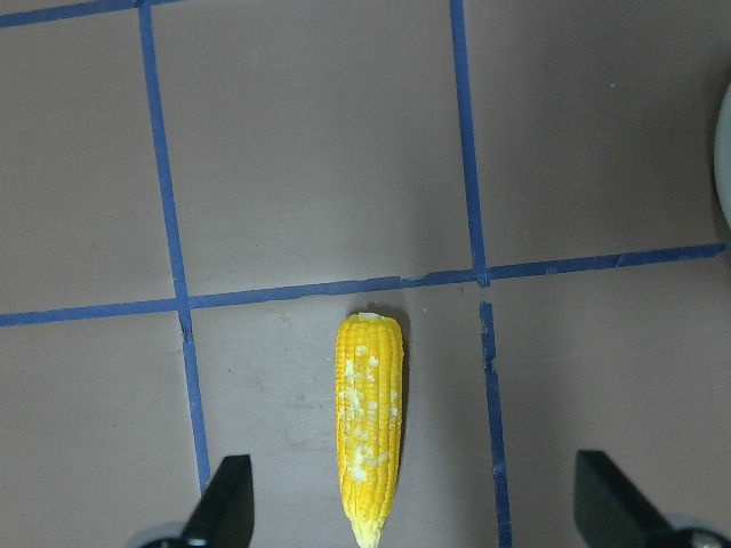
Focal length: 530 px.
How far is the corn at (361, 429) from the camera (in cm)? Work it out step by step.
True span ≈ 4.7 cm
Edges: (336, 429), (400, 431)
Apparent span = √((400 − 336)² + (431 − 429)²) = 64 px
Depth = focal length × true span / apparent span = 530 × 4.7 / 64 = 38.9 cm
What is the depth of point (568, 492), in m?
0.42
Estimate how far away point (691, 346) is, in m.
0.41
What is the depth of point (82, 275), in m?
0.43
